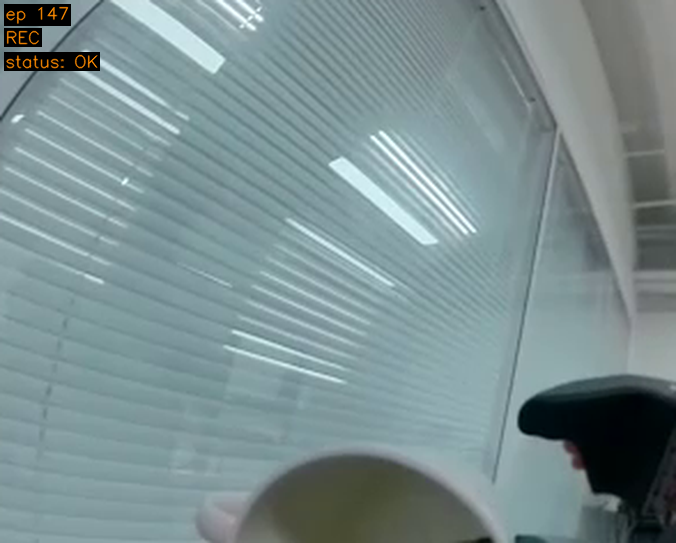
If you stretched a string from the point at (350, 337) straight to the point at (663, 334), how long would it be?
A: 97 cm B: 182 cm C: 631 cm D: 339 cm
D
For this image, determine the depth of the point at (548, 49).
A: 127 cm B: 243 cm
A
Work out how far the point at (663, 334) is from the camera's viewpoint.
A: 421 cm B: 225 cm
B
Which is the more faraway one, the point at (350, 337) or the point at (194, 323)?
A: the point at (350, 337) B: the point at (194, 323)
A
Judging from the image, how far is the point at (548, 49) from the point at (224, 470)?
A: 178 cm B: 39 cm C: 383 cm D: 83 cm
A
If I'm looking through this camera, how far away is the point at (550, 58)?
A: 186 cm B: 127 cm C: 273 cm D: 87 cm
B
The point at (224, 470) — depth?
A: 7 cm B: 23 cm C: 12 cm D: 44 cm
D
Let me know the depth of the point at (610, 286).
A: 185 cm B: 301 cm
A
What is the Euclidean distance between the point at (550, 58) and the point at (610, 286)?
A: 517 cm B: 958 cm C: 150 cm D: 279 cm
C
